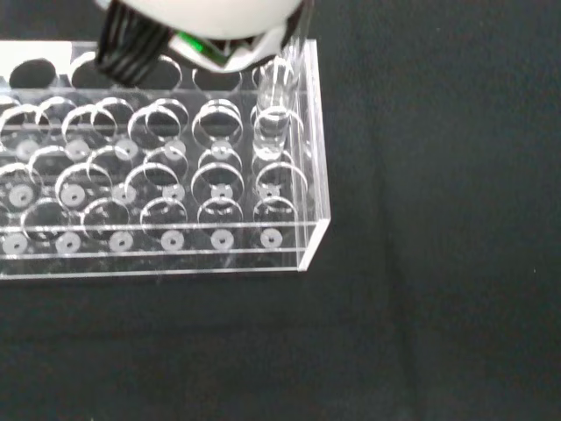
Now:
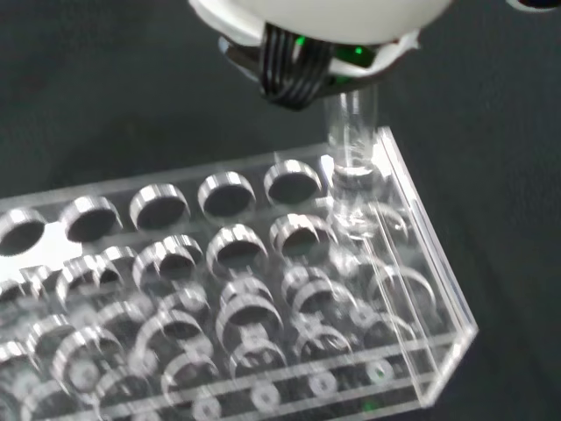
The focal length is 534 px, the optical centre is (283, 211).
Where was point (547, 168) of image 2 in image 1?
[475, 96]
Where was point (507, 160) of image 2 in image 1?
[442, 80]
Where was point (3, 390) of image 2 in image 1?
out of view
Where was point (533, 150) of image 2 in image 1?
[469, 75]
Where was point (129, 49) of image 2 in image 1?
out of view
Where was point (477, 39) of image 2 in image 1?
out of view
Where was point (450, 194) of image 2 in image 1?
[381, 103]
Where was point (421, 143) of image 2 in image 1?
[370, 47]
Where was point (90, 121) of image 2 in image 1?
out of view
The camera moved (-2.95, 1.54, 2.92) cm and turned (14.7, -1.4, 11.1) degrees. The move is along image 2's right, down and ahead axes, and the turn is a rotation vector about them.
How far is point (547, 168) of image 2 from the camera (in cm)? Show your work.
Same point in image 1: (475, 96)
Lens distortion: small
With the camera's turn undone = (475, 96) rotated by (-14.7, 1.4, -11.1) degrees = (472, 198)
Parallax in x = 472 - 547 = -75 px
Pixels from centre = 472 - 283 = 189 px
Depth = (focal length · move right - pixels from centre · move ahead) / parallax = (534 · (-2.95) - 189 · 2.92) / (-75) = (-1575.3 - 551.88) / (-75) = -2127.18 / (-75) = 28.4 cm
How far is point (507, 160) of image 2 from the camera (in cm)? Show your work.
Same point in image 1: (442, 80)
Lens distortion: small
With the camera's turn undone = (442, 80) rotated by (-14.7, 1.4, -11.1) degrees = (436, 190)
Parallax in x = 436 - 507 = -71 px
Pixels from centre = 436 - 283 = 153 px
Depth = (focal length · move right - pixels from centre · move ahead) / parallax = (534 · (-2.95) - 153 · 2.92) / (-71) = (-1575.3 - 446.76) / (-71) = -2022.06 / (-71) = 28.5 cm
